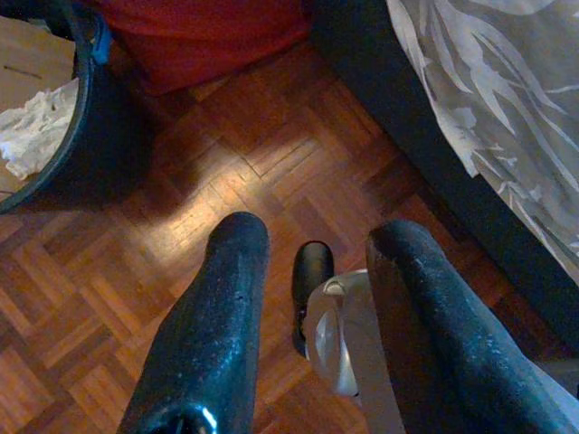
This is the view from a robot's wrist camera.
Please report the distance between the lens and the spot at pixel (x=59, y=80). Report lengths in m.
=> About 0.478 metres.
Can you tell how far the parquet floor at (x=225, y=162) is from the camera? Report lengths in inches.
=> About 25.7 inches.
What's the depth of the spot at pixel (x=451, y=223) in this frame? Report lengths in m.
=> About 0.646 metres.
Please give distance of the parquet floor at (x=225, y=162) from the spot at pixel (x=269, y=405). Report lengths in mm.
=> About 438 millimetres.
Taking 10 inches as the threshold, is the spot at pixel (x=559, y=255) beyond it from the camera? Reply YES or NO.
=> YES.
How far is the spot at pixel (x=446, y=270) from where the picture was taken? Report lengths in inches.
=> About 2.9 inches.
